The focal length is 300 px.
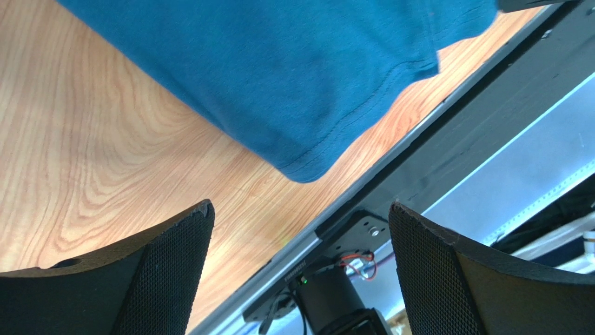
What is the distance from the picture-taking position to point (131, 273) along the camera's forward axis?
0.078 m

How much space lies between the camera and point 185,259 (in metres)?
0.113

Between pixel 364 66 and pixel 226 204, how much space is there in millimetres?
130

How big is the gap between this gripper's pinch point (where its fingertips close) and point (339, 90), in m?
0.067

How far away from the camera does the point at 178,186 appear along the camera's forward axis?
185 millimetres

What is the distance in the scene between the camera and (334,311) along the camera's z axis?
0.293 meters

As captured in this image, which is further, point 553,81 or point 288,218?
point 553,81

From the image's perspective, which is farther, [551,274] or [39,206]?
[39,206]

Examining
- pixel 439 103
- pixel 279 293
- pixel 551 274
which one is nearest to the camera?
pixel 551 274

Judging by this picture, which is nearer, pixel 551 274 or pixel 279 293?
pixel 551 274

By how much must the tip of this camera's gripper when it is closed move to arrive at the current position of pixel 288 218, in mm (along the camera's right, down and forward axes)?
(-10, 22, 112)

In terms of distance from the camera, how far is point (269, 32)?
13.5 cm

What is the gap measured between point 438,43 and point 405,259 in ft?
0.414

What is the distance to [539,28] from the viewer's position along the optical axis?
0.227m

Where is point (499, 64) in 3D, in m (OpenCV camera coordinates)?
(0.158, -0.085, 0.239)

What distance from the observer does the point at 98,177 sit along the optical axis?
157mm

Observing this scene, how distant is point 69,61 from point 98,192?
7.5cm

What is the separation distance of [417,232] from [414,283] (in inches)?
0.77

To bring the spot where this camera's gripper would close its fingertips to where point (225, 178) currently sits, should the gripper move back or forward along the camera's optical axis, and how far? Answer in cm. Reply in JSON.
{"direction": "forward", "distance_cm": 4.8}

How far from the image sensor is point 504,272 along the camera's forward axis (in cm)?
6.7

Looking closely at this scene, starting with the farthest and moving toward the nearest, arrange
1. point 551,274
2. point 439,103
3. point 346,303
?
point 346,303 → point 439,103 → point 551,274

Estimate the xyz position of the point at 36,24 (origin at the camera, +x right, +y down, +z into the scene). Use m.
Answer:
(-0.094, -0.052, 0.106)

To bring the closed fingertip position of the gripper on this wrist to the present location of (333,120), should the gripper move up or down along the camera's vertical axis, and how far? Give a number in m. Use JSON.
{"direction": "up", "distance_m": 0.047}

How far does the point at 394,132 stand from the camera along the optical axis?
0.240 metres

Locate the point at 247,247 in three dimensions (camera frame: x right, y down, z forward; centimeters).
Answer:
(-4.8, 6.7, 26.6)

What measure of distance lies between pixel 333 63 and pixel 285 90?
1.13 inches

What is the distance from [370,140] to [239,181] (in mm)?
105
